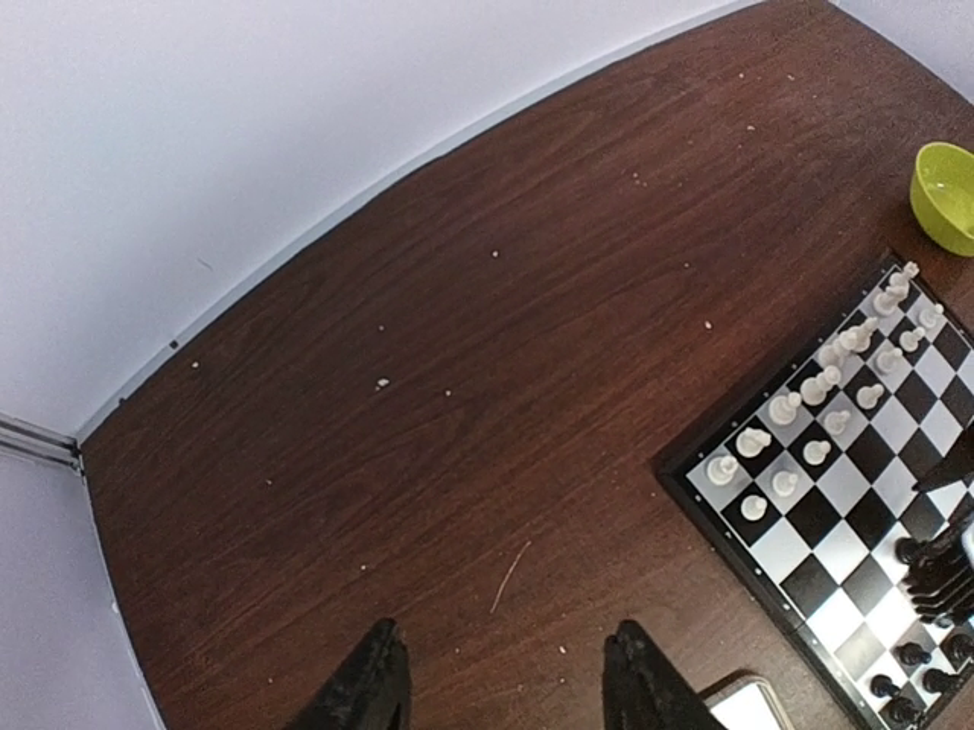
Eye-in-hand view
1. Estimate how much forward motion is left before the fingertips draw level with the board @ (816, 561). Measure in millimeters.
141 mm
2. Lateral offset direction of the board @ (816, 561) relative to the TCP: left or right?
Right
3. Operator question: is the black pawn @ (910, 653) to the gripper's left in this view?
No
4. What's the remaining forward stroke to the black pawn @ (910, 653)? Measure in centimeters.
7.6 cm
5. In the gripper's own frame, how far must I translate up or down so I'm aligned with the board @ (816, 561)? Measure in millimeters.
Down by 134 mm
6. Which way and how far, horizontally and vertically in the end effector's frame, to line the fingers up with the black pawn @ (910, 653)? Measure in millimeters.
Right by 270 mm, down by 174 mm
